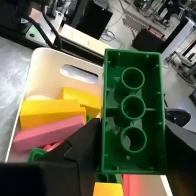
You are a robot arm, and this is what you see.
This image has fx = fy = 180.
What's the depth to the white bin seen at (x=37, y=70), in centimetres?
The camera is separated from the white bin seen at (x=37, y=70) by 23.5 cm.
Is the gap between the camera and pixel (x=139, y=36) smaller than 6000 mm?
Yes.
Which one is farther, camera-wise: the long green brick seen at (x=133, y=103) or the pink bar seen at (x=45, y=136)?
Given the long green brick seen at (x=133, y=103) and the pink bar seen at (x=45, y=136), the farther one from the lens is the pink bar.
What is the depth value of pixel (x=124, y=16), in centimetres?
Pixel (x=124, y=16) appears at a camera distance of 435.3 cm.
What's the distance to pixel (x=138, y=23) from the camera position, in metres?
Looking through the camera, pixel (x=138, y=23) is about 4.253 m away.
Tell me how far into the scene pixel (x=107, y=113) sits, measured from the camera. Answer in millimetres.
The z-distance from the camera to pixel (x=107, y=113) is 99 mm.
